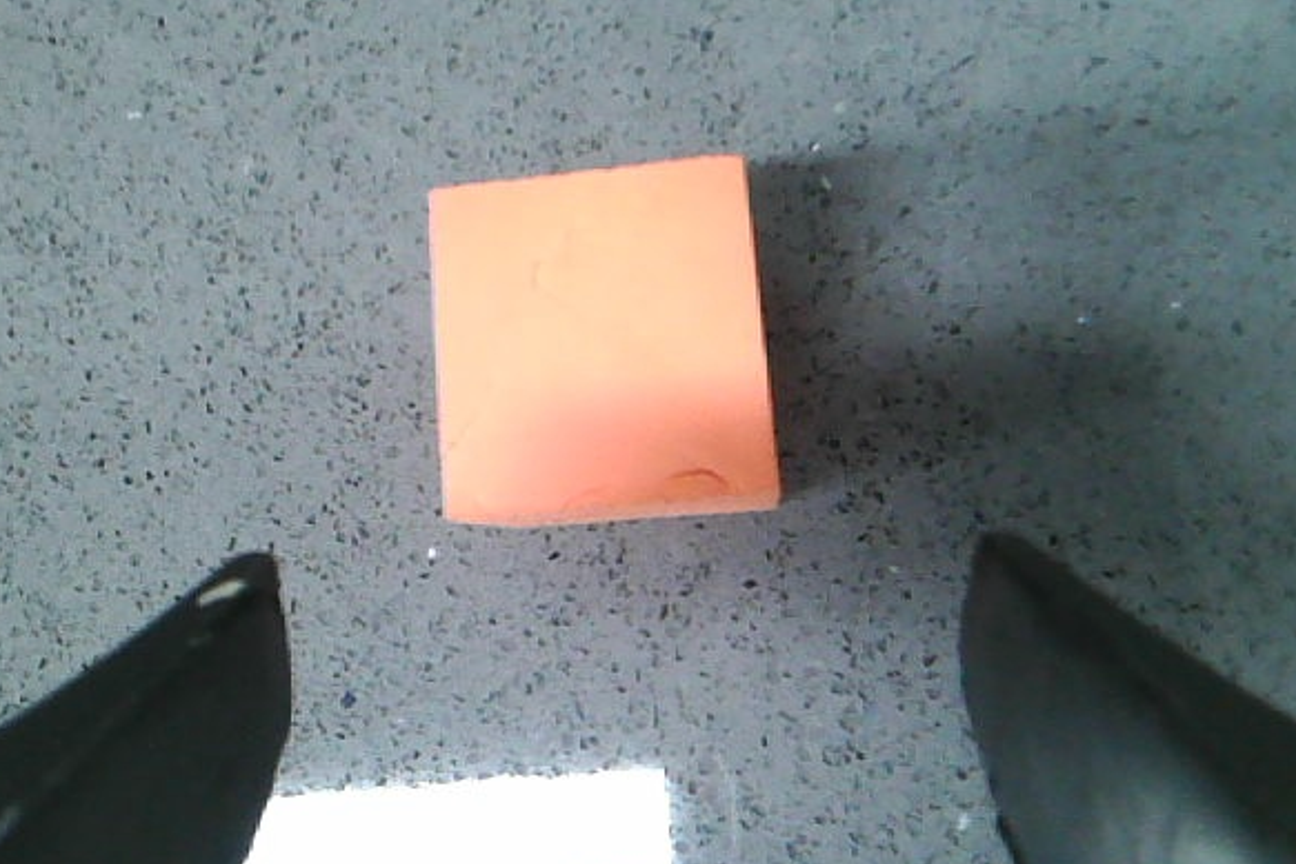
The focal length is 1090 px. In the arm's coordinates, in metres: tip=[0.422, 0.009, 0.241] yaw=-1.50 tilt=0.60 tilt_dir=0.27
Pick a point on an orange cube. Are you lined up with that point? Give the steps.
Orange cube: at (601, 354)
Where the gripper would land, going straight down: (727, 603)
Error right in the picture: about -0.017 m
Error up in the picture: about 0.045 m
Picture right, in the arm's axes = (cos(yaw), sin(yaw)) = (cos(-1.50), sin(-1.50)) = (0.071, -0.997)
Picture up, in the arm's axes = (-sin(yaw), cos(yaw)) = (0.997, 0.071)
Move = error right * picture right + error up * picture up = -0.017 * (0.071, -0.997) + 0.045 * (0.997, 0.071) = (0.044, 0.020) m
New position = tip + move = (0.422, 0.009) + (0.044, 0.020) = (0.466, 0.029) m
Length of the move = sqrt(0.044^2 + 0.020^2) = 0.048 m
Lined up (within 0.02 m)? 0.048 >= 0.02, so no
